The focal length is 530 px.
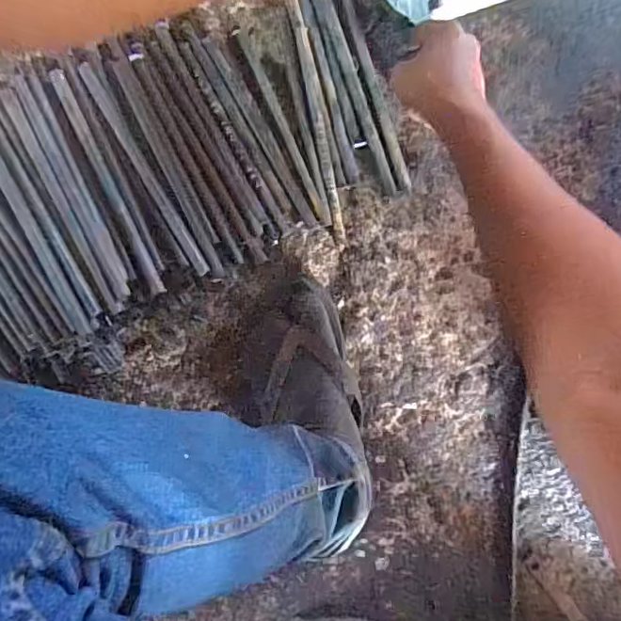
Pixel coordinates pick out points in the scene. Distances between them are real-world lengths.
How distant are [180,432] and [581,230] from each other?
9.75 inches

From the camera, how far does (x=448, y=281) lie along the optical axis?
55.2cm

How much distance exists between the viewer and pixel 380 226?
0.546m

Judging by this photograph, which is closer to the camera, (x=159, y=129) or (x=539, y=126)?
(x=159, y=129)

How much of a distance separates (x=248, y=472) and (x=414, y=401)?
0.923ft

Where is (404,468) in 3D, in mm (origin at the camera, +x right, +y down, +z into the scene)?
(101, 171, 575)

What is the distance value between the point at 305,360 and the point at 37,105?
0.324 m

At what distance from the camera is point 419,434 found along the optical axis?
0.569m

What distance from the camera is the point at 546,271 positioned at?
0.301m

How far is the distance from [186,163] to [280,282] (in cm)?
14.7

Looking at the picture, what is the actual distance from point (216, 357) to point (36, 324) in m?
0.176

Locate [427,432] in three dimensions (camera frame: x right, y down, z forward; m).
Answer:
(0.126, 0.131, 0.569)

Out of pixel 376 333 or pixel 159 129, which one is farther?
pixel 376 333

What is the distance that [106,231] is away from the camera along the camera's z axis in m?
0.453

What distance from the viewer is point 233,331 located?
1.841ft

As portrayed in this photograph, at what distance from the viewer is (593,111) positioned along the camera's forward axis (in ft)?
1.733

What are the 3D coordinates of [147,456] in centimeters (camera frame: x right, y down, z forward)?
(-7.6, 6.8, 24.7)

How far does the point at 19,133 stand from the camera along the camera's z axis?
438 mm

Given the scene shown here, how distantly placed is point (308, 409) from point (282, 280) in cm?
13.2

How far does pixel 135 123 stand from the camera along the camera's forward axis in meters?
0.468

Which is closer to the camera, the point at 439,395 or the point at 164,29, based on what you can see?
the point at 164,29
